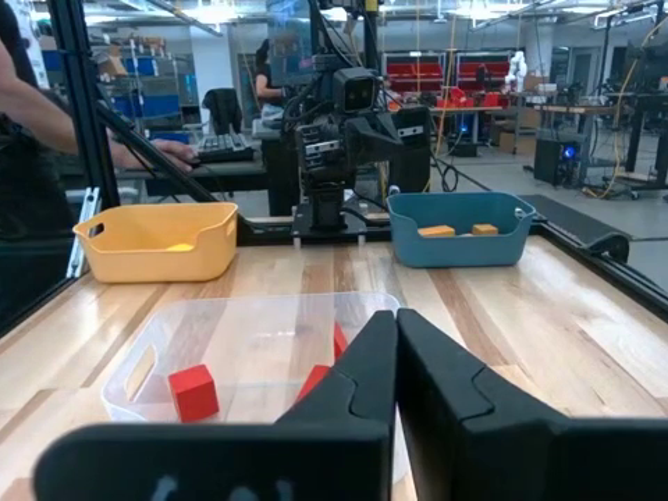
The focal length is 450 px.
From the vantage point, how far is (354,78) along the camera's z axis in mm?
559

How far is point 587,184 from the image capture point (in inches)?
158.44

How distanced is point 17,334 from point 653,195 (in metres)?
4.578

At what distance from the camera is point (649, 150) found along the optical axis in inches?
157.70

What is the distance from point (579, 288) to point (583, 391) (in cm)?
21.6

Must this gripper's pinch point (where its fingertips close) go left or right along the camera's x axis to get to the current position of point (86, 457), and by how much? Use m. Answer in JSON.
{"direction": "left", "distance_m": 0.033}

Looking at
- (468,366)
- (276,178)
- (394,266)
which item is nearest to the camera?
(468,366)

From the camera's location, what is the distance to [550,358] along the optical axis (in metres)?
0.414

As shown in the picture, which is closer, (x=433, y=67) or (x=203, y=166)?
(x=203, y=166)

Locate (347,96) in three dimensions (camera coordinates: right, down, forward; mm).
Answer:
(17, -195, 571)

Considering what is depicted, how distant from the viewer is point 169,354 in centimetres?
44.4

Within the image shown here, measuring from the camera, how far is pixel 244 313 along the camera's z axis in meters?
0.510

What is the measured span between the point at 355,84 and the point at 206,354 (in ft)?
1.197

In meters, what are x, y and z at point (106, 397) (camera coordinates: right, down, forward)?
(-0.186, 0.120, 0.370)

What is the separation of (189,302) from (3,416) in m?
0.192

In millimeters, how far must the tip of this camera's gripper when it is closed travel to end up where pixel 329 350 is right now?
343

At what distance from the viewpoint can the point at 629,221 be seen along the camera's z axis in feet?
10.494

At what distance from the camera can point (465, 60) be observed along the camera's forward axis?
4179 mm

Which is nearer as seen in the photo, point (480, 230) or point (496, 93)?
point (480, 230)

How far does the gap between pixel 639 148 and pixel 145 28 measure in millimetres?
4479

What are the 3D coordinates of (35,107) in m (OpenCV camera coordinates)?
(-0.509, -0.244, 0.780)

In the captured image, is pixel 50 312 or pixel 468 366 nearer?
pixel 468 366

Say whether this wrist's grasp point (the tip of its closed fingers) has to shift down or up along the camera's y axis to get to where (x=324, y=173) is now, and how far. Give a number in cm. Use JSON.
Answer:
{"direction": "up", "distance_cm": 13.3}

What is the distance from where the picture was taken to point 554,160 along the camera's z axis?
4070 millimetres

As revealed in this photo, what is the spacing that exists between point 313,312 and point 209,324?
0.375ft

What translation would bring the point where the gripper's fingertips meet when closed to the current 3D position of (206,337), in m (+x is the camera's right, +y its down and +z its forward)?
(-0.145, 0.070, 0.359)

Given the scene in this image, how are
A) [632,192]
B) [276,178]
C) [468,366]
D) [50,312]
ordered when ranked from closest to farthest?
1. [468,366]
2. [50,312]
3. [276,178]
4. [632,192]
